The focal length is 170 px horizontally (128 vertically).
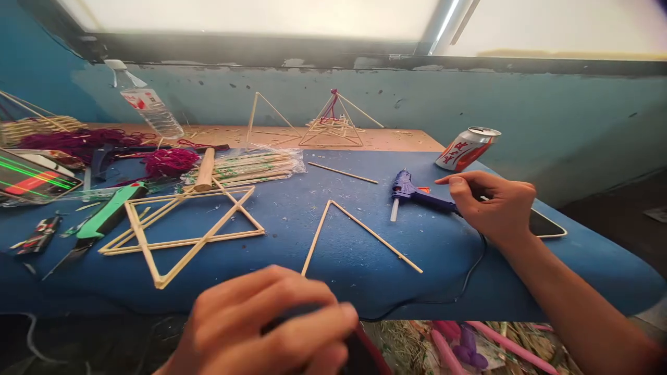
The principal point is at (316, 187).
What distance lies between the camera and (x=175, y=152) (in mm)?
339

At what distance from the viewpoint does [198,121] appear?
62.0 cm

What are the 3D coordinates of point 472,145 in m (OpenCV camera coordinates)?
(0.310, -0.112, 0.329)

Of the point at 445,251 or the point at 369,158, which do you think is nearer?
the point at 445,251

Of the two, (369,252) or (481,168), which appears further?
(481,168)

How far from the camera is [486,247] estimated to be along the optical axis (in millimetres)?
225

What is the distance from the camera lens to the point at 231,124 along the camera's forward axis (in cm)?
62.8

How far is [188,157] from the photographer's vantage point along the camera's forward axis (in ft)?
1.135

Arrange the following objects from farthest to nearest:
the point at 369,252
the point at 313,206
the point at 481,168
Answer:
1. the point at 481,168
2. the point at 313,206
3. the point at 369,252

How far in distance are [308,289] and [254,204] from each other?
0.723 feet

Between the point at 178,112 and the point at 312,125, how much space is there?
50.9cm

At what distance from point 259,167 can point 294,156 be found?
86mm

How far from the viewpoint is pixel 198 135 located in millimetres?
520

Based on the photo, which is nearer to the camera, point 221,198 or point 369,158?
point 221,198

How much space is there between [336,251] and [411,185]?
214 mm

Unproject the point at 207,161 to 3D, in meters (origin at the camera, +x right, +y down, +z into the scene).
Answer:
(-0.228, -0.071, 0.343)

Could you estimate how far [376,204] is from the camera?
0.299 metres

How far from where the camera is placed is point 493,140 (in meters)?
0.315

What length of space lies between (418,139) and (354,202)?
444 millimetres

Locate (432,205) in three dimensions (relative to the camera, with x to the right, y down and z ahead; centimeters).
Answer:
(20.9, 4.3, 29.9)

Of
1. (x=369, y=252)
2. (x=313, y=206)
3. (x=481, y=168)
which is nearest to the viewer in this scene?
(x=369, y=252)

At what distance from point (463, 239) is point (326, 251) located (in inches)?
7.95

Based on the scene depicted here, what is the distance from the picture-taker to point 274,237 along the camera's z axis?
0.782ft
